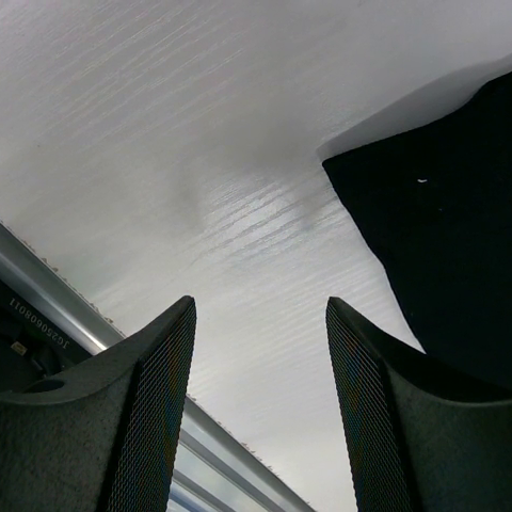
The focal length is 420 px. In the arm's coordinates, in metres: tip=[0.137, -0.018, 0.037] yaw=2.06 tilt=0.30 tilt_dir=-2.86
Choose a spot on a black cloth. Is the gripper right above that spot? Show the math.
Black cloth: pixel (479, 207)
Where the gripper would land: (255, 261)
Gap right in the picture ≈ 0.086 m
Gap up in the picture ≈ 0.027 m
Picture right, in the arm's axes = (cos(yaw), sin(yaw)) = (cos(2.06), sin(2.06)) = (-0.470, 0.883)
Picture up, in the arm's axes = (-sin(yaw), cos(yaw)) = (-0.883, -0.470)
Move = gap right × picture right + gap up × picture up = 0.086 × (-0.470, 0.883) + 0.027 × (-0.883, -0.470) = (-0.064, 0.063) m
New position = tip + move = (0.137, -0.018) + (-0.064, 0.063) = (0.073, 0.045) m
Length of the move = √((-0.064)² + 0.063²) = 0.090 m
Lined up (within 0.02 m)? 0.090 ≥ 0.02, so no
